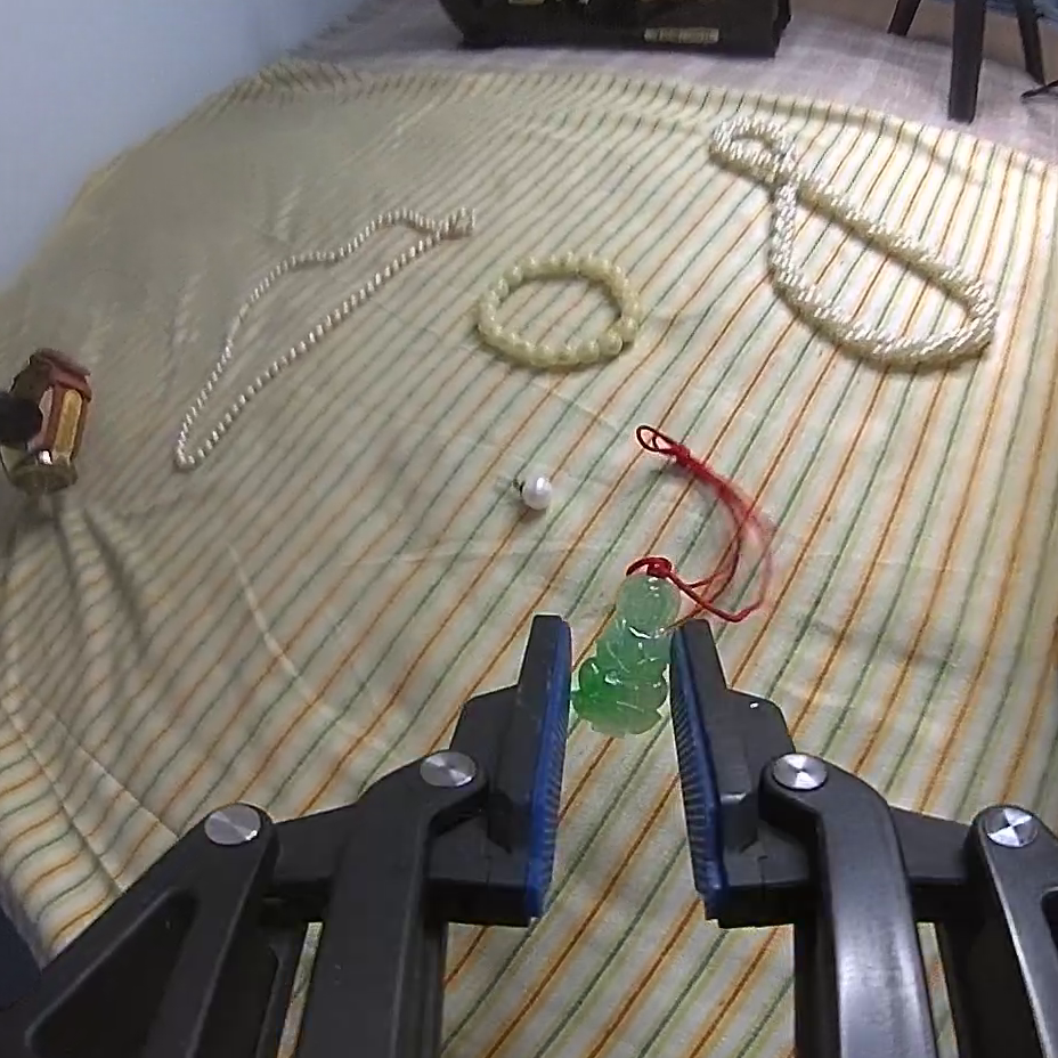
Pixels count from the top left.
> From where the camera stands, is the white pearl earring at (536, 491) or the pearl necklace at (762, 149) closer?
Closer: the white pearl earring
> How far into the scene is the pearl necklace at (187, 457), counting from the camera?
I'd say 237 mm.
